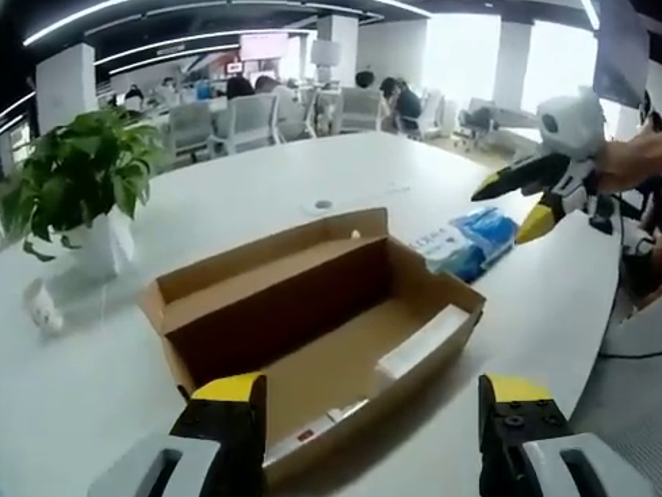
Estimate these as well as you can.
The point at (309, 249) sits 0.473 m from the camera.
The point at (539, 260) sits 0.456 m from the camera.
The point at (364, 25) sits 5.227 m from the camera.
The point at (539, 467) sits 0.040 m from the camera.
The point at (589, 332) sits 0.299 m from the camera.
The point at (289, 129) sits 2.572 m from the camera.
